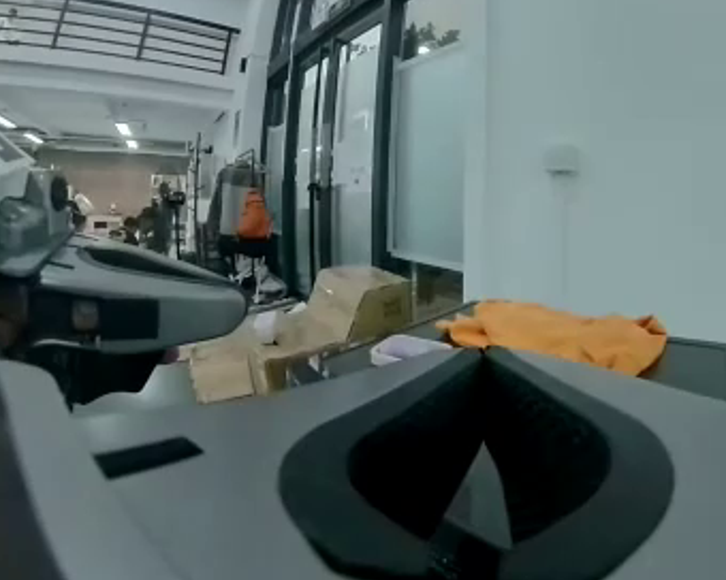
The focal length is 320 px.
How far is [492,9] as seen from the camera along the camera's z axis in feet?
2.68

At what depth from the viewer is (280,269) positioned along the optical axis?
11.744 ft

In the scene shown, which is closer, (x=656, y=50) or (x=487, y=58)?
(x=656, y=50)

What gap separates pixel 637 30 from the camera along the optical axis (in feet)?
1.49

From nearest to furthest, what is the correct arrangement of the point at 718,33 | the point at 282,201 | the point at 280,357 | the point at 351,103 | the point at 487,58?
the point at 718,33, the point at 487,58, the point at 280,357, the point at 351,103, the point at 282,201

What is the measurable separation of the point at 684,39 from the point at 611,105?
0.28 meters

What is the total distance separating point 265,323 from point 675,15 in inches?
82.95

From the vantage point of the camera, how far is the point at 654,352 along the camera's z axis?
38.8cm

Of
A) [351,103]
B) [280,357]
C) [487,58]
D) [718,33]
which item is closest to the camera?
[718,33]

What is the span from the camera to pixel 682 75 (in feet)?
1.33

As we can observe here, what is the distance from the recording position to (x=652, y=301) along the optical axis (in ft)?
2.12

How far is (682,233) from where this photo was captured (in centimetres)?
53.5

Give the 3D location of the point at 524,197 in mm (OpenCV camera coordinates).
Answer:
(506, -284, 913)

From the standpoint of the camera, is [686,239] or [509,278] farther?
[509,278]

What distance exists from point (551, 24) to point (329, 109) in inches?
84.23

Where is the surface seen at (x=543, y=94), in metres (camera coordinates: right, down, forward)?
(0.534, -0.596, 0.759)

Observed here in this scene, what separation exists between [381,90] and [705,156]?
1.87m

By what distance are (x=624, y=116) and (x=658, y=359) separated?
654 millimetres

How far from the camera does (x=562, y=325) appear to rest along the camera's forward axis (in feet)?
1.68

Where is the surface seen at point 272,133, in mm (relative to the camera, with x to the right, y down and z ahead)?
(-1147, -1726, 3599)

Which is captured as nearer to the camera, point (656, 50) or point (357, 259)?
point (656, 50)

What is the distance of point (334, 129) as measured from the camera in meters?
2.48

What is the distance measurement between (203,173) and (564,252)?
4029mm
